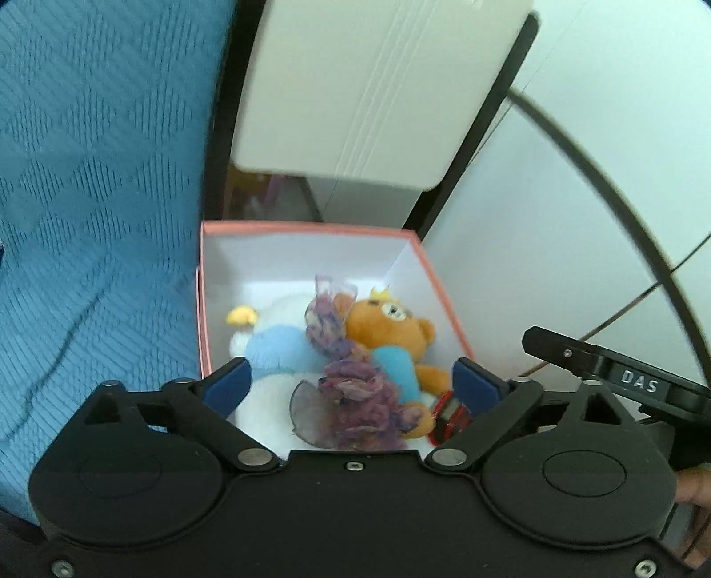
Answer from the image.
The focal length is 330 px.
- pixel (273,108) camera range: 0.30m
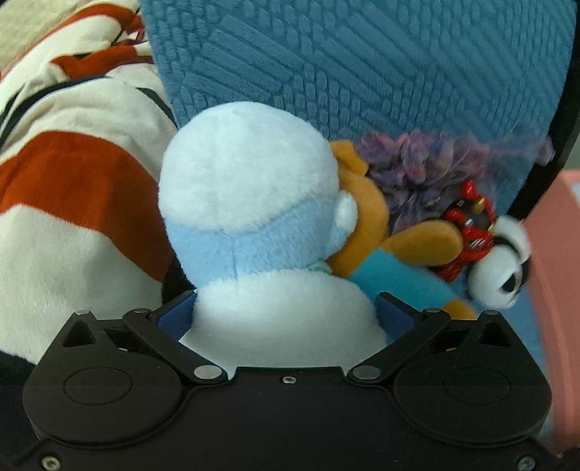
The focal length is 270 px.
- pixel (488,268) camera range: 0.18m
